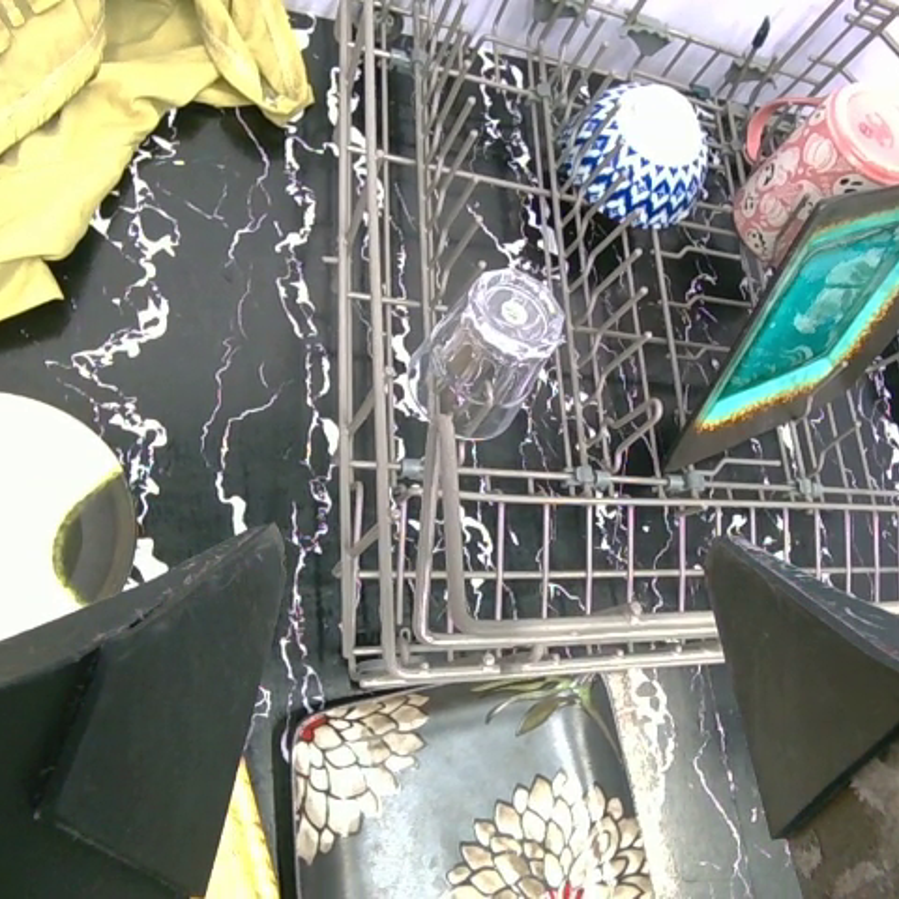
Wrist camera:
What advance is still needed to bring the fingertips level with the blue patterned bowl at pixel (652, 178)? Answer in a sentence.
Measured along the approach axis, the fingertips are short of the blue patterned bowl by 40.7 centimeters.
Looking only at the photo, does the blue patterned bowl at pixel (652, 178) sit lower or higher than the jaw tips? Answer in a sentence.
In the photo, the blue patterned bowl at pixel (652, 178) appears higher than the jaw tips.
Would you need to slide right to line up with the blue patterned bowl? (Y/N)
Y
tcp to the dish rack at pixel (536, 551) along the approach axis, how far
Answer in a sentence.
The approach depth from the fingertips to the dish rack is about 18.3 centimeters.
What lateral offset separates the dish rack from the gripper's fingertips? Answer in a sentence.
For the fingers to line up with the dish rack, the hand should shift 1.9 centimeters to the right.
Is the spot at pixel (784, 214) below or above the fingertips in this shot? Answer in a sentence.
The spot at pixel (784, 214) appears above the fingertips in the shot.
